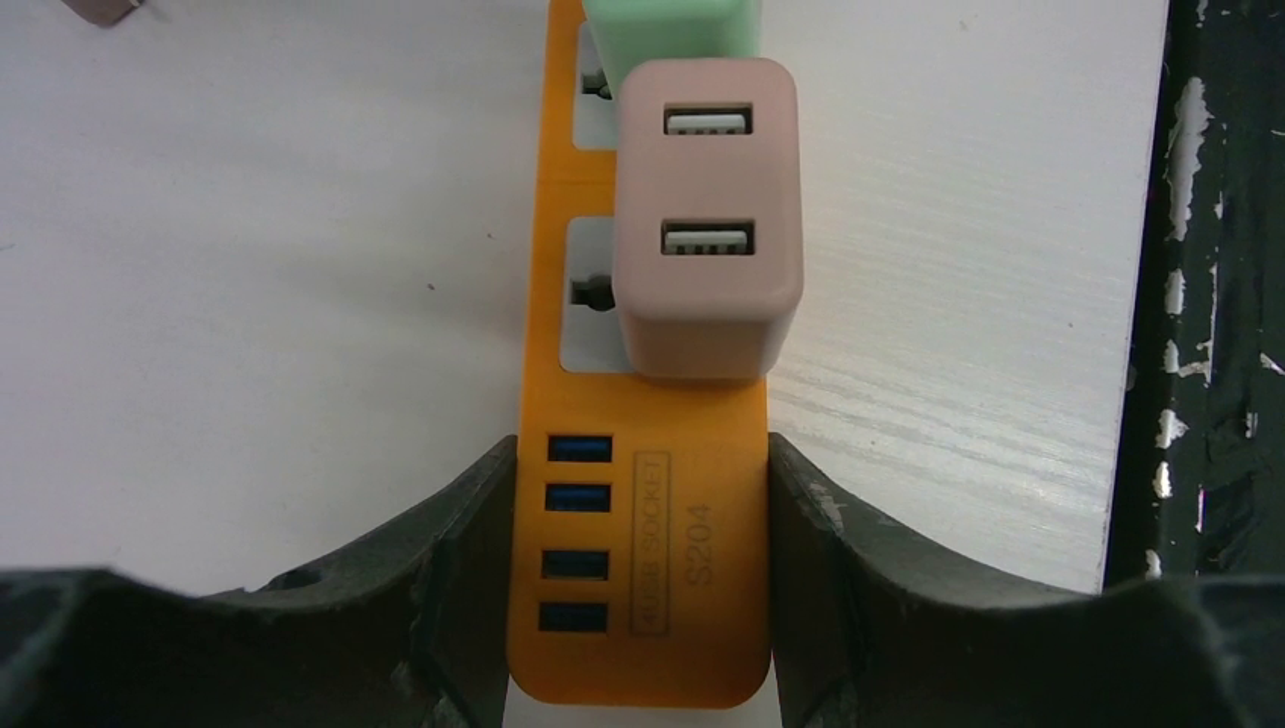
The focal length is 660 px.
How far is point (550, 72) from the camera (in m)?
0.15
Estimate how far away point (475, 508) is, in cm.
10.0
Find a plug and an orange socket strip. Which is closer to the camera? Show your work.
Plug: at (706, 266), depth ≈ 8.5 cm
Orange socket strip: at (640, 508), depth ≈ 12.2 cm
Comparison: 8.5 < 12.2
Answer: plug
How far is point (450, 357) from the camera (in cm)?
16.8
